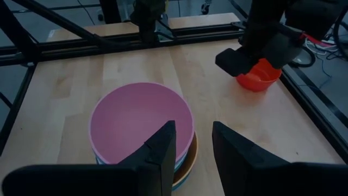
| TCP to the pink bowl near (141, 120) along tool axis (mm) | 188 |
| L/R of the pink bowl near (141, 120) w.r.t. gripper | left |
